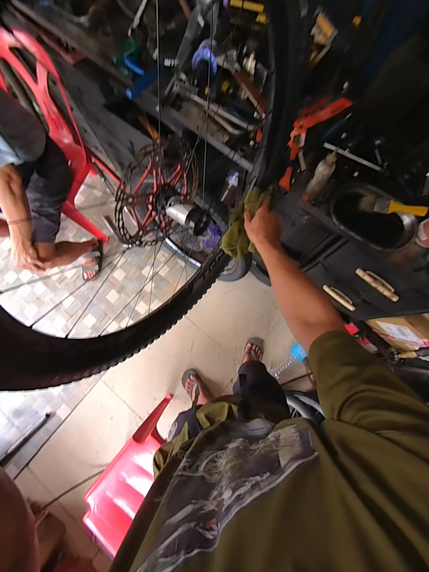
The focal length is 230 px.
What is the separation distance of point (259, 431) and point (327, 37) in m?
0.735

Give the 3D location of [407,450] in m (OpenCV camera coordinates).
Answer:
(0.153, 0.130, 0.181)

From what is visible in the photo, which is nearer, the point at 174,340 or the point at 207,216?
the point at 207,216

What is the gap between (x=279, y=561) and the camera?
0.524ft

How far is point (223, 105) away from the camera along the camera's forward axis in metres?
0.614

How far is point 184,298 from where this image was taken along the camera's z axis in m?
0.636

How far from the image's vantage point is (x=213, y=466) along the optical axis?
32.9 centimetres

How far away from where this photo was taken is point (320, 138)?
0.631 m

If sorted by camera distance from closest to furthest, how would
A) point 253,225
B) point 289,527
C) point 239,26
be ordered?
point 289,527 → point 253,225 → point 239,26

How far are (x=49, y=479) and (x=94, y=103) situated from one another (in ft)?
6.262

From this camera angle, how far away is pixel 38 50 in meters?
0.857

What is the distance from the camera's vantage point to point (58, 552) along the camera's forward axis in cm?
112.4

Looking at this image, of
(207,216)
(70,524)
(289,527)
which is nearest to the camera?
(289,527)

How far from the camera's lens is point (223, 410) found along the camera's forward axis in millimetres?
508

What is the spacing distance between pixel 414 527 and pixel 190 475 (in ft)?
0.848

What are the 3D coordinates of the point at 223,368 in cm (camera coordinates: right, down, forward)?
(5.4, 49.0, 136.0)

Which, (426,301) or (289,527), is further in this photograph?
(426,301)

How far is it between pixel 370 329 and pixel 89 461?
160.9 cm

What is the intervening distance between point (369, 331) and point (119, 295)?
4.627ft

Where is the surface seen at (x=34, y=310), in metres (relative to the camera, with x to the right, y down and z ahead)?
(-1.159, 0.156, 1.474)

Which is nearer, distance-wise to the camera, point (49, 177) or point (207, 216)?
point (207, 216)

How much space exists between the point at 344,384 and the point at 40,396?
5.672 feet

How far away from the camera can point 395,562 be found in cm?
13.9
